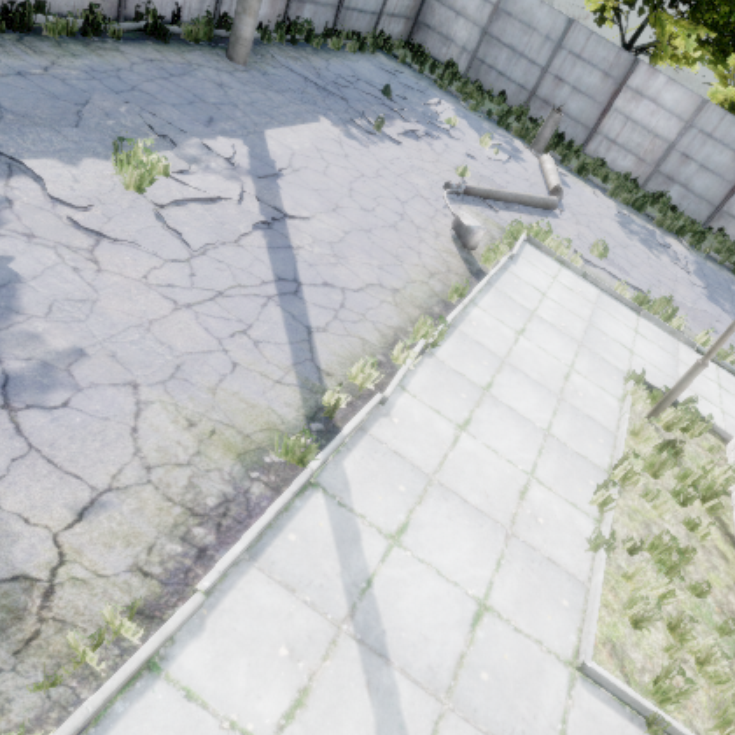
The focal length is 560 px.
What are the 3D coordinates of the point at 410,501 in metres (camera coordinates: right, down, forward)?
(0.47, 1.37, 5.69)

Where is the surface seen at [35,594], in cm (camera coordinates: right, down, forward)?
(-219, 152, 397)

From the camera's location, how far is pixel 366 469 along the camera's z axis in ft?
19.0

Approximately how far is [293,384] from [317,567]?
2.18 metres

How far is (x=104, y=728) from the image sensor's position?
11.7 ft

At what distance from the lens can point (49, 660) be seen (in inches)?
147

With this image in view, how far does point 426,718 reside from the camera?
4.20m

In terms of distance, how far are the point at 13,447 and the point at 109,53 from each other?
9.11 meters

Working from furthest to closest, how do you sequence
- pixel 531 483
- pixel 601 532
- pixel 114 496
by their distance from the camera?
pixel 531 483
pixel 601 532
pixel 114 496

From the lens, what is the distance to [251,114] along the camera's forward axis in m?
11.4

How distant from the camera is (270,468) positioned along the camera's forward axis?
17.7 feet

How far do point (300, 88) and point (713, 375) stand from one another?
37.8 feet

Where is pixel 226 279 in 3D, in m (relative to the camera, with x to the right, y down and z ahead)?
(-1.72, -1.11, 7.25)

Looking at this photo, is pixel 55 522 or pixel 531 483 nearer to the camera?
pixel 55 522

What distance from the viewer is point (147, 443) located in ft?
16.8

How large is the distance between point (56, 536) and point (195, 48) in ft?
39.6

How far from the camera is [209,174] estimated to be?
9.03 meters

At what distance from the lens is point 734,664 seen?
563cm

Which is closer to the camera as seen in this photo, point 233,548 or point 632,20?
point 233,548

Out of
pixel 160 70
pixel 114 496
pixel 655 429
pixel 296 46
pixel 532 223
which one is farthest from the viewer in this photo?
pixel 296 46

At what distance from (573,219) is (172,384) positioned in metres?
12.8

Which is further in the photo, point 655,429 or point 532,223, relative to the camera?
point 532,223

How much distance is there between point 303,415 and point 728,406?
878 centimetres
